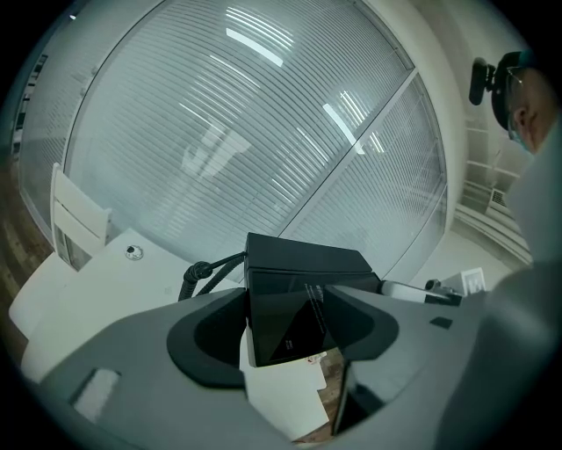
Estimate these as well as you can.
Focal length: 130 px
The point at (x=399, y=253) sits 35.7 inches from the camera.
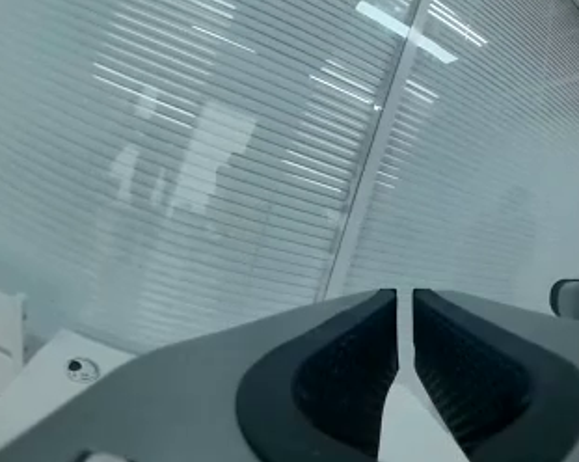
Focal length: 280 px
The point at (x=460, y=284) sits 27.5 inches from the camera.
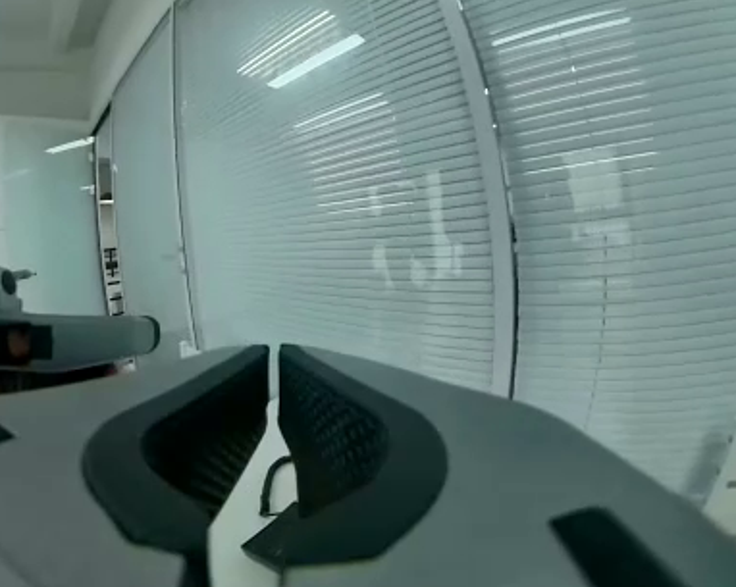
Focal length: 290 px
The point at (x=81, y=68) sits 56.1 inches from the camera.
